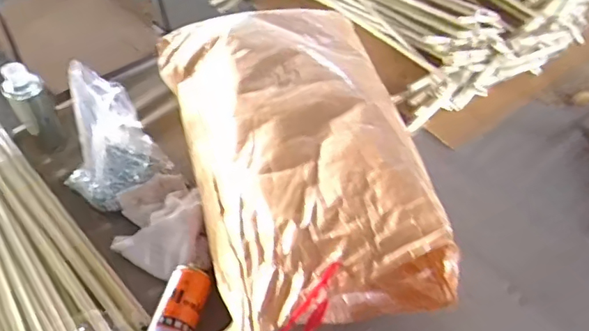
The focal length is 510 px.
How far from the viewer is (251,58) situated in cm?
89.2

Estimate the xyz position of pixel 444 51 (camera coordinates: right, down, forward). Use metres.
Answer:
(0.317, -0.241, 1.072)

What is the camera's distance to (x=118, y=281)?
836 mm

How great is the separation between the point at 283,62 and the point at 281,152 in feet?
0.688

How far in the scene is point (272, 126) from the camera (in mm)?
771

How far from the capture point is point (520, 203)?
3.711 feet

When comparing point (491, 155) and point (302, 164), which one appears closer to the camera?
point (302, 164)

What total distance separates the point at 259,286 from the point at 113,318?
0.270m

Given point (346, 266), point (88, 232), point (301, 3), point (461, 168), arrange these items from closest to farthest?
point (346, 266), point (88, 232), point (461, 168), point (301, 3)

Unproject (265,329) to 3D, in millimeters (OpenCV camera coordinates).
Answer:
(-37, 208, 636)

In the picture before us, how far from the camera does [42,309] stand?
76.0 centimetres

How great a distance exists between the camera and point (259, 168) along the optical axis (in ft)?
2.441

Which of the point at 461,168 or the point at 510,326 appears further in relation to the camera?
the point at 461,168

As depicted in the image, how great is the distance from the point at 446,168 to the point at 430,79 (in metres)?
0.194

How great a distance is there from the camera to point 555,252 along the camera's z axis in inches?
38.00

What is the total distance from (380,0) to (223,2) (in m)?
0.413

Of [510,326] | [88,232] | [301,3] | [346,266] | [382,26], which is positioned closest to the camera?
[346,266]

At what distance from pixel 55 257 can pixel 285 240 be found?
41.2cm

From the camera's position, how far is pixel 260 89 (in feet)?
2.728

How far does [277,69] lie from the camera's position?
34.06 inches

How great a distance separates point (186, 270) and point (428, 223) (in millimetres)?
392

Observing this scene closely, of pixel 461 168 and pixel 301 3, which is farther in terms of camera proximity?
pixel 301 3

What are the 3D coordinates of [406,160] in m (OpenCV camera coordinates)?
(0.153, -0.007, 0.689)
